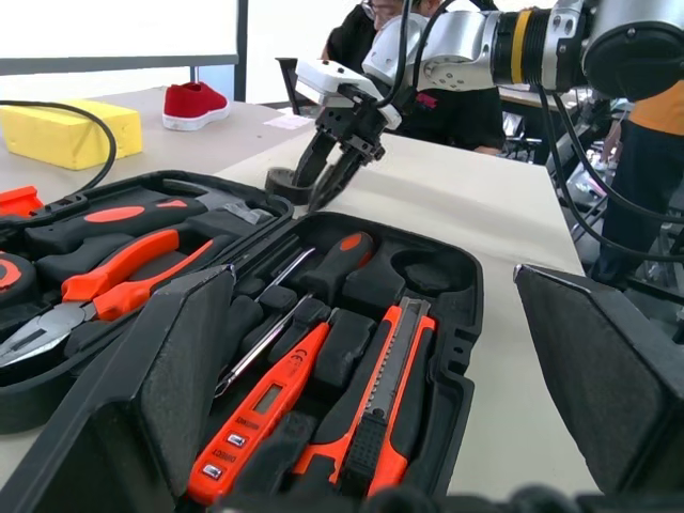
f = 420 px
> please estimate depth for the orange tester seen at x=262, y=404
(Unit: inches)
The camera is 6.8in from the orange tester seen at x=262, y=404.
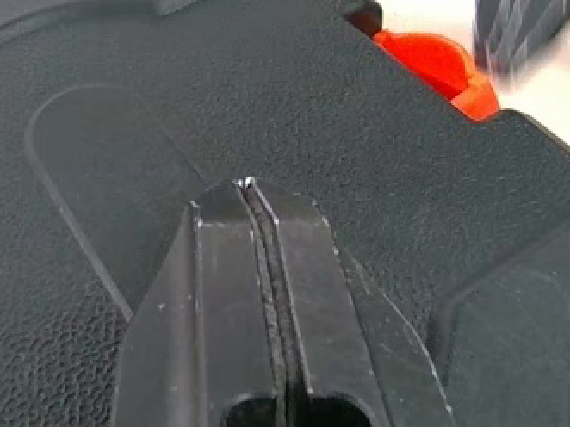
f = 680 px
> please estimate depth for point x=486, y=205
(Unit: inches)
The camera is 4.7in from point x=486, y=205.
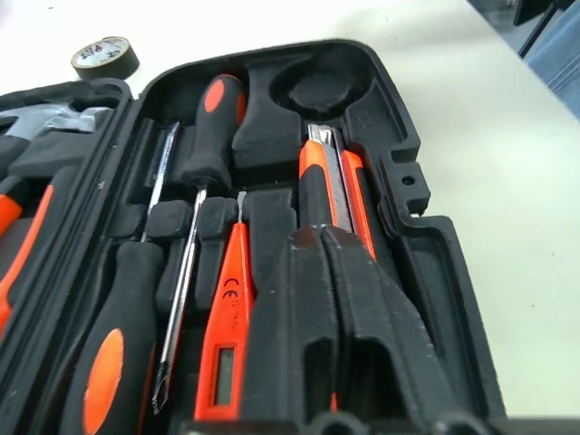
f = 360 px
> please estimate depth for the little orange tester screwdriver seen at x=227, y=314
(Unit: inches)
The camera is 4.8in from the little orange tester screwdriver seen at x=227, y=314.
